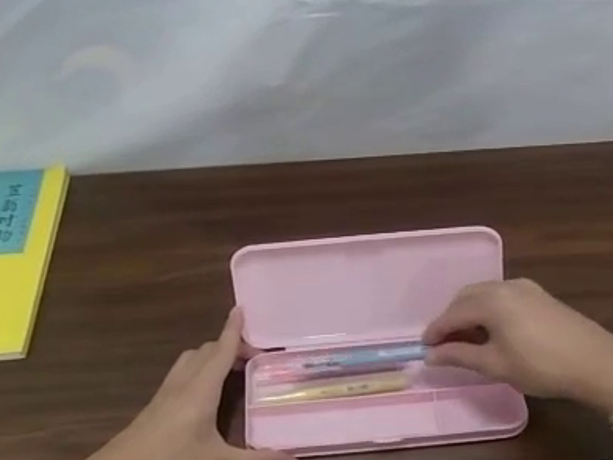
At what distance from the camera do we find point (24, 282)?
2.100 ft

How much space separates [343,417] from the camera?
1.722 feet

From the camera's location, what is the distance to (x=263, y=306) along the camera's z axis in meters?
0.549

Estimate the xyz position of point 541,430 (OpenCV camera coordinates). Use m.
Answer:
(0.168, 0.158, 0.501)

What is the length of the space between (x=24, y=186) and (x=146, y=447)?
0.379 metres

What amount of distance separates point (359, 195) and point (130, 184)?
0.758 ft

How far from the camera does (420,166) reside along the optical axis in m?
0.718

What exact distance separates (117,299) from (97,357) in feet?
0.202

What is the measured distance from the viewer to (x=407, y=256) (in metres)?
0.537

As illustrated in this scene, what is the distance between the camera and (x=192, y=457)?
0.463 metres

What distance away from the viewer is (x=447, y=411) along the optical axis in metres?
0.521

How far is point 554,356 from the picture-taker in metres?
0.423

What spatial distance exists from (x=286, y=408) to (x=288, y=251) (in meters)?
0.128

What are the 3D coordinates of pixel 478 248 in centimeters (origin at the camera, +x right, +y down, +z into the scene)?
(12.9, 1.5, 53.6)

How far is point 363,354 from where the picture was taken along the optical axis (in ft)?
1.689

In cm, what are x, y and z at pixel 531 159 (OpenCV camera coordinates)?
(22.2, -7.7, 70.6)
